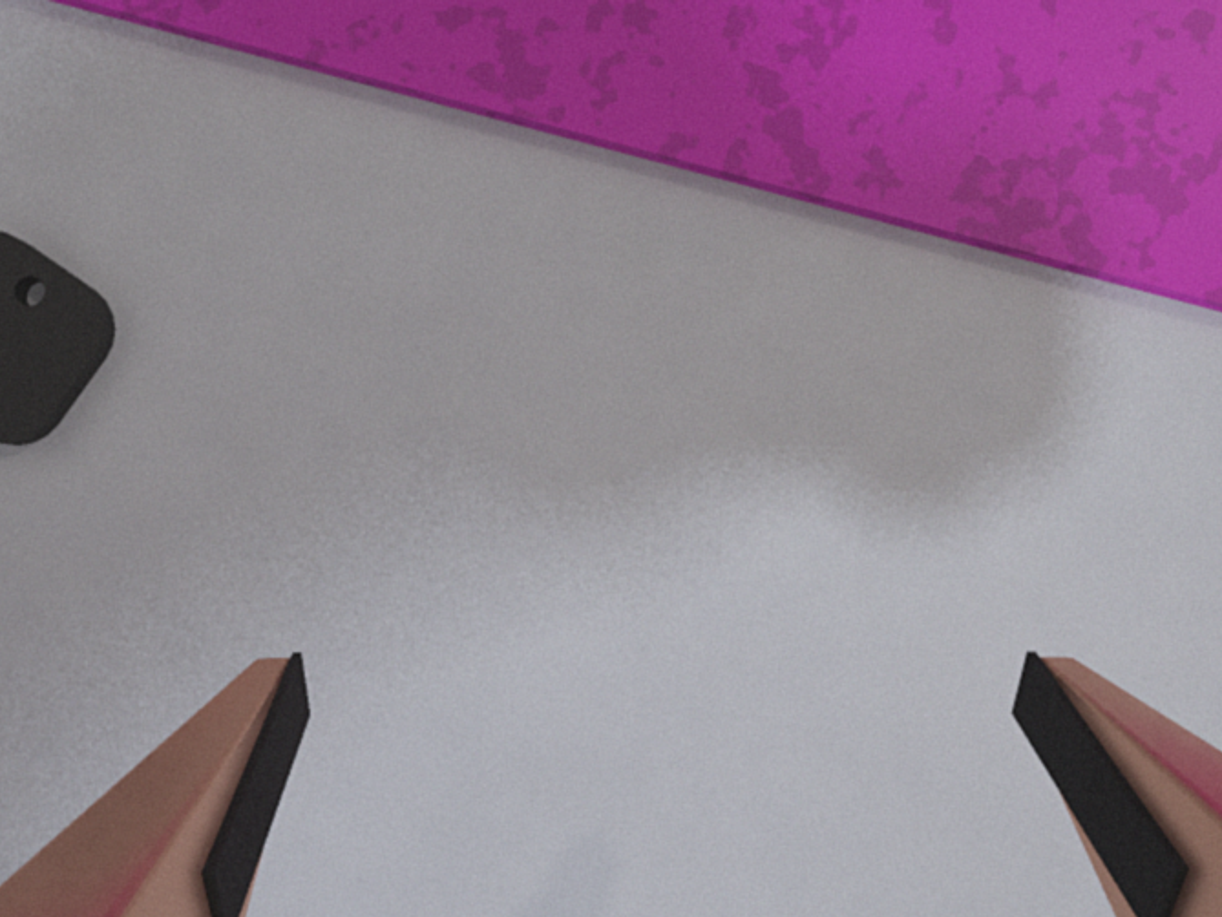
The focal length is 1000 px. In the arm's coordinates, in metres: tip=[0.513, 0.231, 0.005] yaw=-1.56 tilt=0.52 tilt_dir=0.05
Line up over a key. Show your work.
Key: at (2, 347)
Going straight down, the gripper lands at: (636, 635)
Gap right in the image ~ -0.084 m
Gap up in the image ~ 0.037 m
Image right, in the arm's axes = (cos(yaw), sin(yaw)) = (cos(-1.56), sin(-1.56)) = (0.011, -1.000)
Image up, in the arm's axes = (-sin(yaw), cos(yaw)) = (1.000, 0.011)
Move = gap right * image right + gap up * image up = -0.084 * (0.011, -1.000) + 0.037 * (1.000, 0.011) = (0.036, 0.084) m
New position = tip + move = (0.513, 0.231) + (0.036, 0.084) = (0.549, 0.315) m
Distance to move = sqrt(0.036**2 + 0.084**2) = 0.091 m
Already lined up (within 0.02 m)? 0.091 >= 0.02, so no
